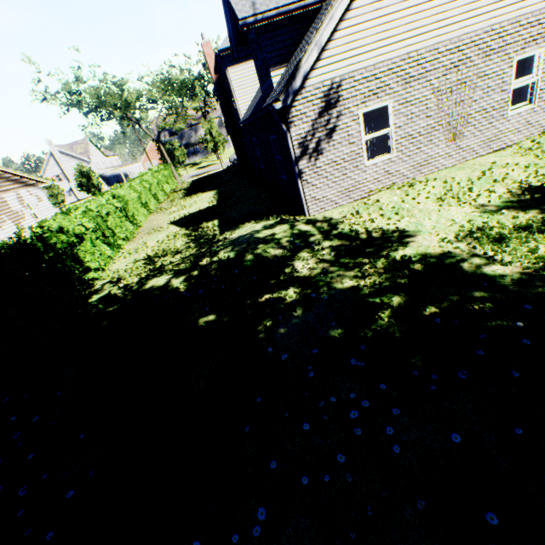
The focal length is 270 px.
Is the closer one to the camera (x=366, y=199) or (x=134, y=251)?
(x=366, y=199)

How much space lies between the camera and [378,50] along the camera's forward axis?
7.36 meters

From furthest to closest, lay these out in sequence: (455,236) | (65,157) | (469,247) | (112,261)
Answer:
(65,157)
(112,261)
(455,236)
(469,247)

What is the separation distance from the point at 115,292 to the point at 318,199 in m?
6.90

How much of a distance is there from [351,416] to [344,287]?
104 inches

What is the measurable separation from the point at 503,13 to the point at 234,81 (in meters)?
12.0

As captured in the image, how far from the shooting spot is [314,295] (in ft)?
17.4

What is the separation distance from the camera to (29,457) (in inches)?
153

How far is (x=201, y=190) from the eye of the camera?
22516mm

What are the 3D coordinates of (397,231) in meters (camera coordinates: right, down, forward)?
(3.01, -1.00, 6.57)

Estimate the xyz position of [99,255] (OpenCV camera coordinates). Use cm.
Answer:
(-692, -70, 1088)

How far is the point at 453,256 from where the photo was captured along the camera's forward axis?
16.9 ft

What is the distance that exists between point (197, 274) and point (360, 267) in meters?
4.31

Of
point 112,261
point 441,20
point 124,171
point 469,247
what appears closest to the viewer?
point 469,247

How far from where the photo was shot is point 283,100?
7051mm

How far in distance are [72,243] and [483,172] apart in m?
13.3

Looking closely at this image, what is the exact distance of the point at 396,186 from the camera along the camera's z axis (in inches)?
349

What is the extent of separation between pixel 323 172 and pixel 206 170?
4477 cm

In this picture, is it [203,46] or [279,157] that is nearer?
[279,157]

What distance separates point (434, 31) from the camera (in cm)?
743

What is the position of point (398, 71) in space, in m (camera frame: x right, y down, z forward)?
(3.56, -5.67, 7.67)

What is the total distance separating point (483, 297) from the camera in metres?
4.04
